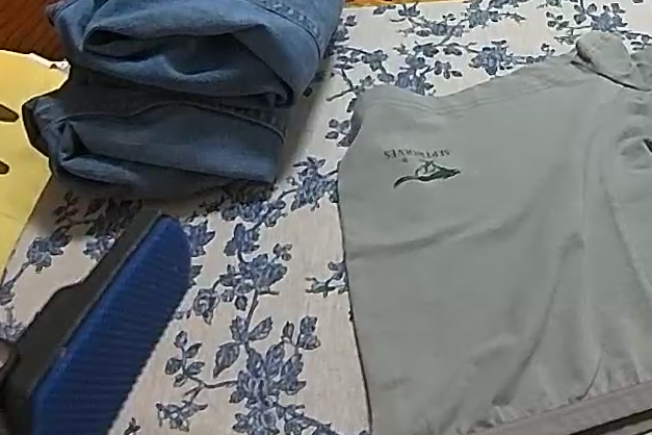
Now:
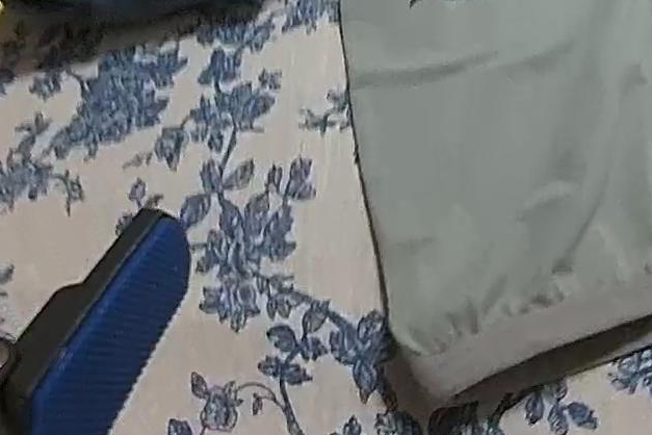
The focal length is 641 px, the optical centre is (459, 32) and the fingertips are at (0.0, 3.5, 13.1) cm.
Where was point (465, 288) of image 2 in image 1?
[428, 415]
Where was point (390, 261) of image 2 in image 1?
[375, 395]
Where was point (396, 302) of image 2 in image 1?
[378, 424]
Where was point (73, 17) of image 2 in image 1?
[116, 192]
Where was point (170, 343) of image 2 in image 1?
out of view
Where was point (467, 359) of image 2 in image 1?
out of view
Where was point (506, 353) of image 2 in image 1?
out of view
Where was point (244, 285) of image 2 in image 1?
[267, 412]
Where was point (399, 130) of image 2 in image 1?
[385, 293]
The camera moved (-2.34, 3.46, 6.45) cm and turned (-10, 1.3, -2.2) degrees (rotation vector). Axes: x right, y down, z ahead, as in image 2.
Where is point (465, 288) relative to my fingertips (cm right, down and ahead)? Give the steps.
Match in image 1: (428, 415)
Lens distortion: too large to triangulate
Estimated depth ≈ 17.7 cm
Right of the camera ≈ 0.2 cm
Down from the camera ≈ 7.5 cm
From the fingertips = (right, down, depth) - fingertips = (0.2, 7.5, 17.7) - (0.0, 3.5, 13.1) = (0.2, 4.0, 4.6) cm
Between the fingers? no
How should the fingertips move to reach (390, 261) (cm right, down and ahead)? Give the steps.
Match in image 1: (375, 395)
Lens distortion: too large to triangulate
Estimated depth ≈ 18.4 cm
Right of the camera ≈ -2.1 cm
Down from the camera ≈ 6.9 cm
From the fingertips = (right, down, depth) - fingertips = (-2.1, 6.9, 18.4) - (0.0, 3.5, 13.1) = (-2.1, 3.4, 5.3) cm
Between the fingers? no
